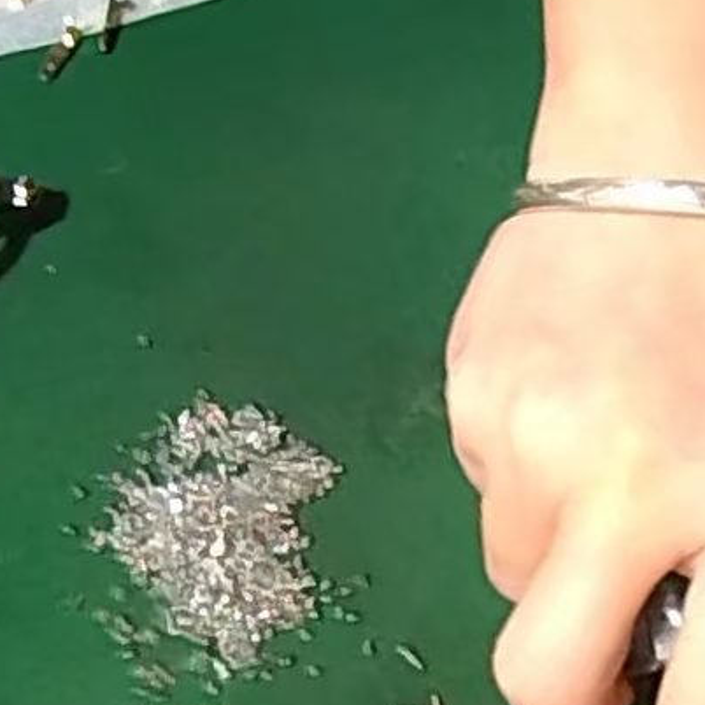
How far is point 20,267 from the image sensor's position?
11.17 inches

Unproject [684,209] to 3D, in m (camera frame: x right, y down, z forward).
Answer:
(0.058, -0.026, 0.211)

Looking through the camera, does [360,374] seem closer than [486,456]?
No

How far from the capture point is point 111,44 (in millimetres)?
320

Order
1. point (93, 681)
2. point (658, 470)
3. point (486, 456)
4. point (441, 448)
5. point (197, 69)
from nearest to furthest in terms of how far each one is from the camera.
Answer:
point (658, 470) → point (486, 456) → point (93, 681) → point (441, 448) → point (197, 69)

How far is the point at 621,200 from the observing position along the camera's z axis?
215mm

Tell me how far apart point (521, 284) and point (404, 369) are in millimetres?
61

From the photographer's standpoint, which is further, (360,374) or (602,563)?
(360,374)

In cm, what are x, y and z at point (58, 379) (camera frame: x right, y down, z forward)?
(-7.0, 0.6, 27.1)

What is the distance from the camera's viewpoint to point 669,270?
208 mm

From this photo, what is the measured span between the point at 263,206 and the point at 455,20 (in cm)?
8.2

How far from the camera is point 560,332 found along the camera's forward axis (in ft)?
0.686

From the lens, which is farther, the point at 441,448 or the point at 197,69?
the point at 197,69

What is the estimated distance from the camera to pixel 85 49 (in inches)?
12.51

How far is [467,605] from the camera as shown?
24.9 cm

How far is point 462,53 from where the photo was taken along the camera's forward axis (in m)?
0.318

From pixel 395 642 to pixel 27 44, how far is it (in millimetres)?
192

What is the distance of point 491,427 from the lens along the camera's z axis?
214mm

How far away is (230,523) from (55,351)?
0.062m

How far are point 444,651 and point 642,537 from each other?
6.6cm

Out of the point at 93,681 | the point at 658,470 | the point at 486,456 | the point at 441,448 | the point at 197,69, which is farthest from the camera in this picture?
the point at 197,69

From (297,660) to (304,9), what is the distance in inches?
7.15

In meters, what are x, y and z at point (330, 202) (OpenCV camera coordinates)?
(-0.006, -0.038, 0.294)
